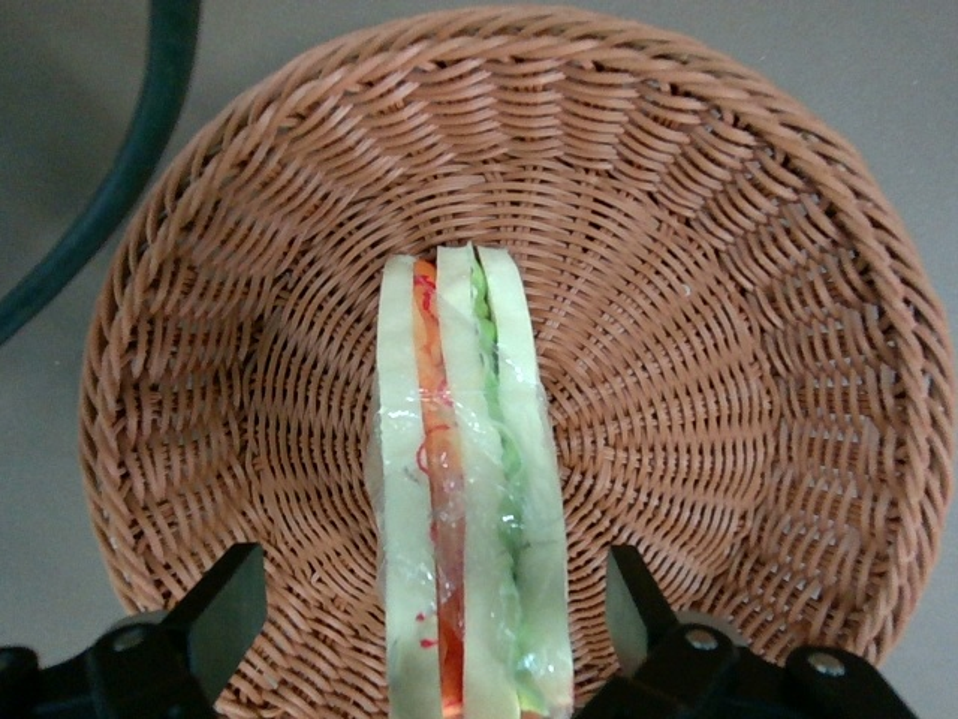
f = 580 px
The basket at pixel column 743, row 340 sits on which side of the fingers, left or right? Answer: Right
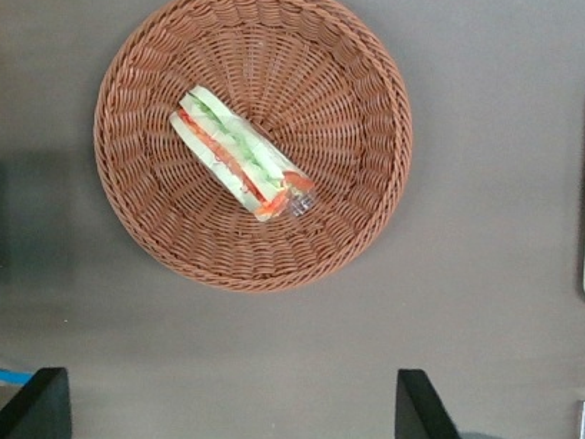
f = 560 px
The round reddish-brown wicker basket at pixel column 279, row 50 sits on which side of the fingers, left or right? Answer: Right
